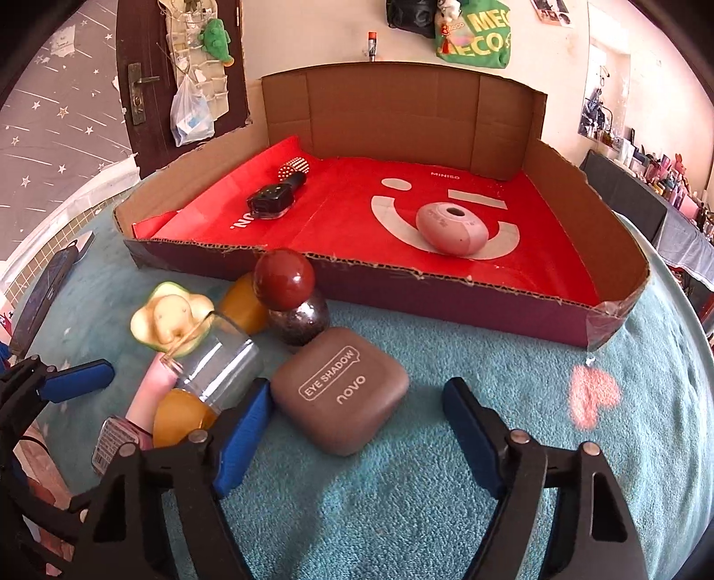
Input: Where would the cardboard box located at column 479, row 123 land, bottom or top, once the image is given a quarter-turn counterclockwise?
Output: Top.
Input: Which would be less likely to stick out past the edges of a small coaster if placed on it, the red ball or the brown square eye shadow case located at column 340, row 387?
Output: The red ball.
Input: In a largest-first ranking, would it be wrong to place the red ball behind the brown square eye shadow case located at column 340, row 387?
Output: No.
